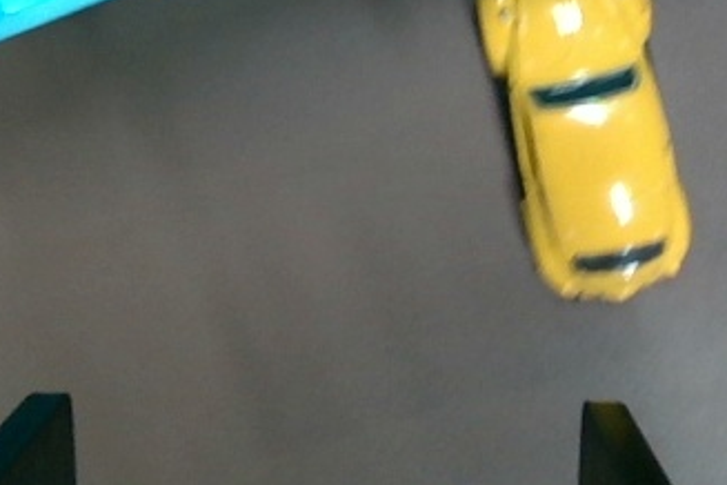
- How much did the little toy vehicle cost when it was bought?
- Can't tell from a photo.
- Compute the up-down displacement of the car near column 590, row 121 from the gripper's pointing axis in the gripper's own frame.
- That's 56 millimetres up, gripper frame.
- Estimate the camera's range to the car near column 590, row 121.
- About 237 millimetres.
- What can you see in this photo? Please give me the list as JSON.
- ["yellow toy car", "bright blue object at the top-left corner", "two dark gripper fingertips", "grey-brown surface"]
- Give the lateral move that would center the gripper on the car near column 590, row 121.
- 67 millimetres to the right or so.
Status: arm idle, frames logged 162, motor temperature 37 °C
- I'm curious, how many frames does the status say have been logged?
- The status says 162 frames have been logged.
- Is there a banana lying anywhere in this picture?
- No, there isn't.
